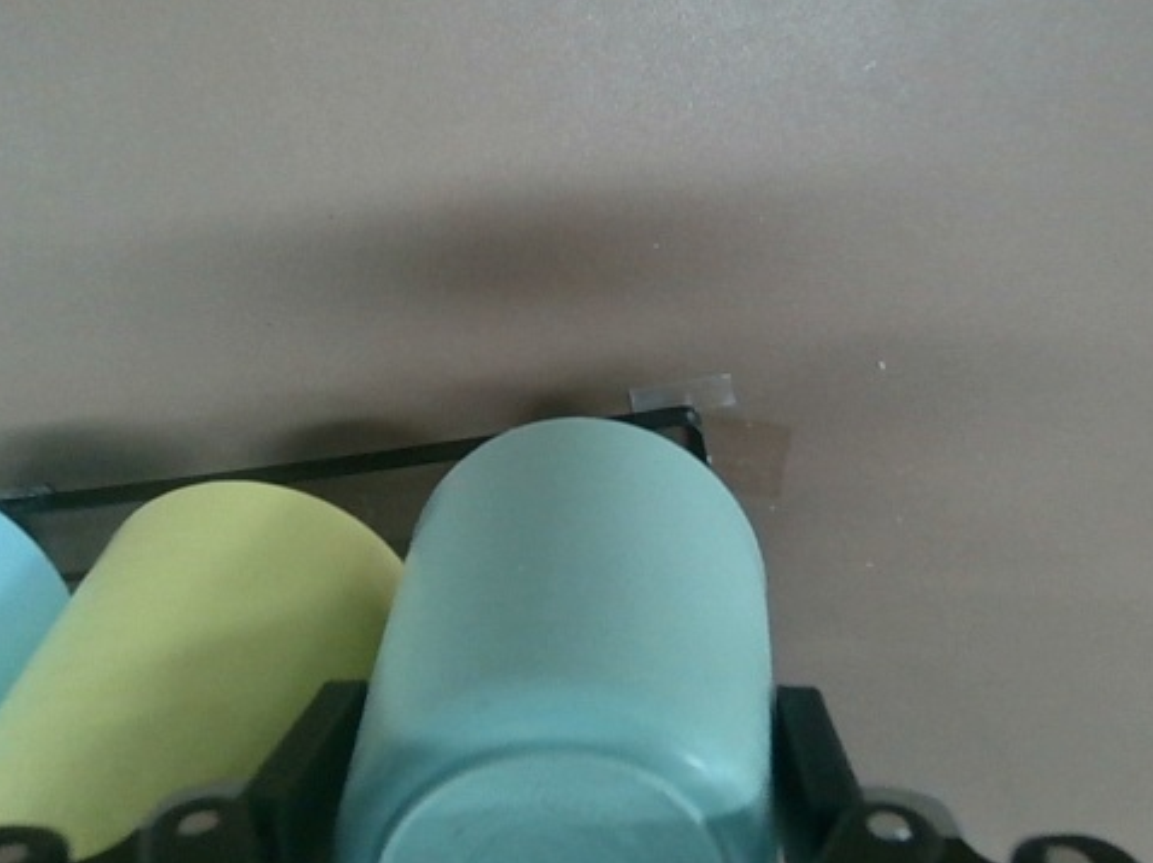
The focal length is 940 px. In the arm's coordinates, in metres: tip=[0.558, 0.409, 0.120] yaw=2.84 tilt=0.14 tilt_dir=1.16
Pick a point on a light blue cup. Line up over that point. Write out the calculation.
Light blue cup: pixel (555, 791)
Spot straight below the gripper: (579, 726)
Gap right in the picture ≈ 0.001 m
Gap up in the picture ≈ 0.021 m (measured in the arm's xy plane; from this camera angle, the point appears below the landing spot)
Picture right, in the arm's axes = (cos(yaw), sin(yaw)) = (cos(2.84), sin(2.84)) = (-0.955, 0.297)
Picture up, in the arm's axes = (-sin(yaw), cos(yaw)) = (-0.297, -0.955)
Move = gap right × picture right + gap up × picture up = 0.001 × (-0.955, 0.297) + 0.021 × (-0.297, -0.955) = (-0.007, -0.020) m
New position = tip + move = (0.558, 0.409) + (-0.007, -0.020) = (0.551, 0.389) m
Length of the move = √((-0.007)² + (-0.020)²) = 0.021 m
Lined up already (within 0.02 m)? 0.021 ≥ 0.02, so no
